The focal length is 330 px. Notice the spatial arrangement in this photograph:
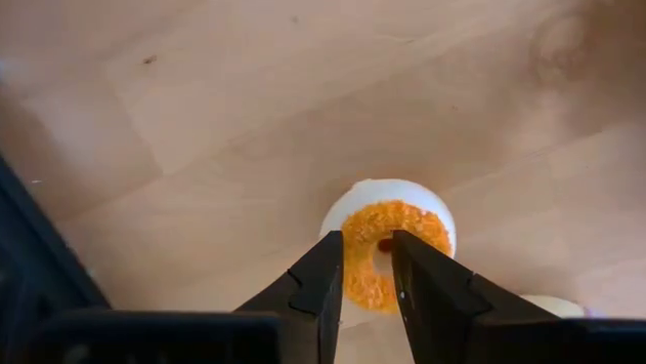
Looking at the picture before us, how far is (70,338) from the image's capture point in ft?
0.112

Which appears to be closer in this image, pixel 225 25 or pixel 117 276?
pixel 225 25

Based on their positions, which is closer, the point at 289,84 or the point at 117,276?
the point at 289,84

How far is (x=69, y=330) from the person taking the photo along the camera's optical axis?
0.111 ft

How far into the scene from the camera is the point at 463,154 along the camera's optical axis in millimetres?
127

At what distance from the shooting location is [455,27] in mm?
115

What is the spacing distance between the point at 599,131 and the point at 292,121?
4.58 inches

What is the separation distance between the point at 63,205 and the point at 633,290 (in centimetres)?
24.6

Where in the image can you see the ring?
[367,255]

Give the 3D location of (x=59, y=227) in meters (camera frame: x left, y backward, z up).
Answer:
(0.110, -0.138, -0.019)

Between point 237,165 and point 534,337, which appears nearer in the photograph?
point 534,337

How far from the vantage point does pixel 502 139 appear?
12.5 centimetres

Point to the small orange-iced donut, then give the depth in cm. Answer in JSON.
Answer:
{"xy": [390, 249], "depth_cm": 8.9}

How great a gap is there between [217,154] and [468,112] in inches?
3.79

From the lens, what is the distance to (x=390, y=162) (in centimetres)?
12.9

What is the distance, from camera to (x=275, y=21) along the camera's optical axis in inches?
4.54

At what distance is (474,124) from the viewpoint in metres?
0.124

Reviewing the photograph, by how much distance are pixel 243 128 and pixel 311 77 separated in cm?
3.2

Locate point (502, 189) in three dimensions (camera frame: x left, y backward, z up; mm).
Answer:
(-71, -131, -3)
